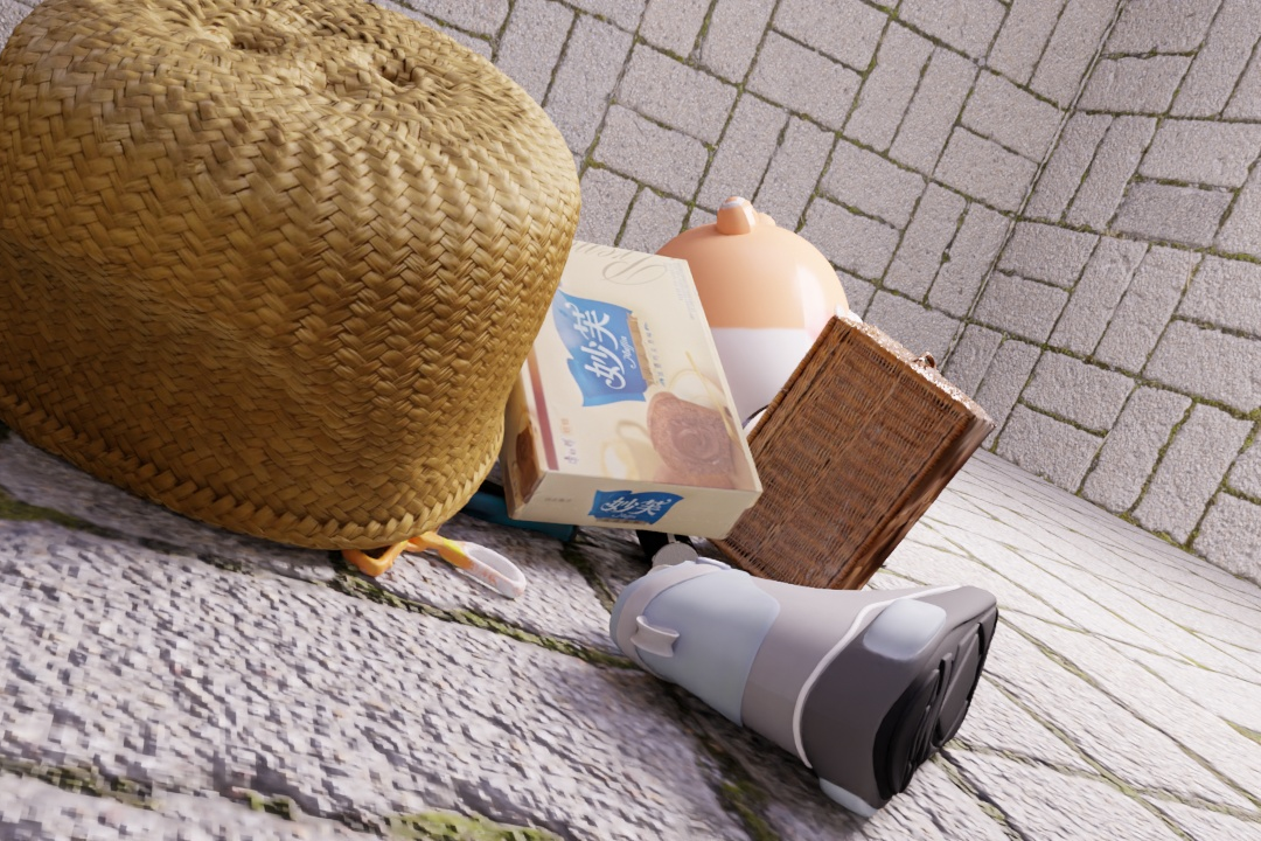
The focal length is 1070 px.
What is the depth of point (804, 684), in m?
0.52
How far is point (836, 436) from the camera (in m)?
0.71
